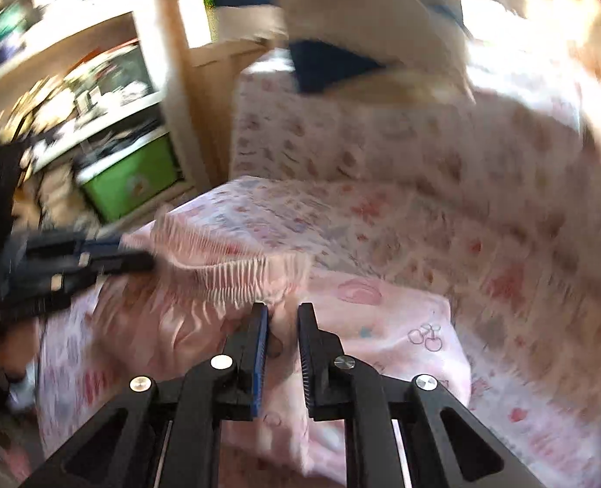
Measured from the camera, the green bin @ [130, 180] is 92.9 cm away.
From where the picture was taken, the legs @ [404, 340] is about 13.6 cm away.
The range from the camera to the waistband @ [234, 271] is 11.7 cm.
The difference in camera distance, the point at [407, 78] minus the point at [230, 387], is 12.0 cm.
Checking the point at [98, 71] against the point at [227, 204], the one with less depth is the point at [227, 204].
